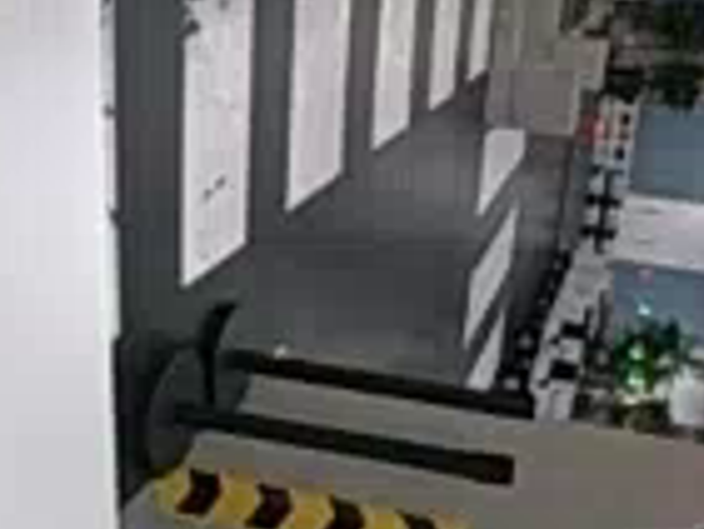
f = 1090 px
> Of point (202, 366) and point (332, 336), which lies nearer to the camera?
Of point (202, 366) and point (332, 336), nearest the camera position is point (202, 366).
> Let me know whether point (381, 167) is farther from the camera than 9 m.
Nope
> At what distance from the camera does point (681, 67) appear in metres? Roughly is fine.
The z-distance from the camera to point (681, 67) is 14.2 m.
> point (157, 406) vs point (327, 172), which is further away
Of point (157, 406) and point (327, 172), the one farther from the camera is point (327, 172).
> What's the length of the vector from point (332, 336) to point (157, 406) in metres? Roughly is fine.
The direct distance between point (332, 336) and point (157, 406) works out to 1.6 m.
> Depth estimate for point (202, 157), please. Report lengths in metres. Roughly is fine.
The camera's distance to point (202, 157) comes out to 2.7 m.
> Point (202, 157) from point (681, 67), distance in metres? Roughly is fine.
The segment joining point (202, 157) and point (681, 67) has a length of 12.6 m.
